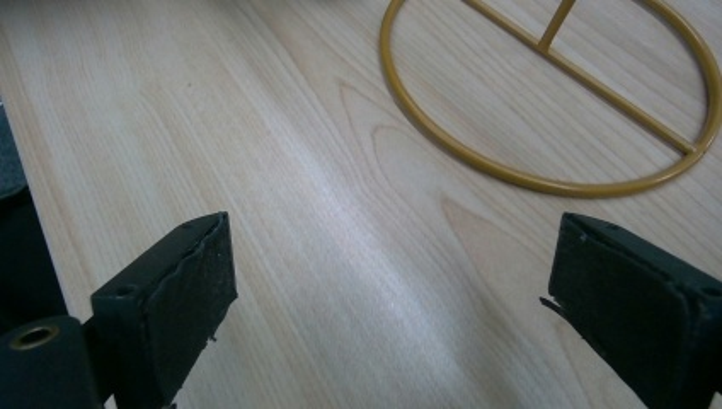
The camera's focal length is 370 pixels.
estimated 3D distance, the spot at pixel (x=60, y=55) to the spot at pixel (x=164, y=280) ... 7 inches
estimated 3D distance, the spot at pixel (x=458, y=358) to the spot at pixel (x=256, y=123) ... 5 inches
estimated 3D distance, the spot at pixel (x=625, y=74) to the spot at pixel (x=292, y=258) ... 7 inches
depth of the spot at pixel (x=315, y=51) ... 7 inches
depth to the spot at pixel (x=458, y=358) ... 5 inches
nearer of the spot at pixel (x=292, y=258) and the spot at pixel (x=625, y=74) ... the spot at pixel (x=292, y=258)
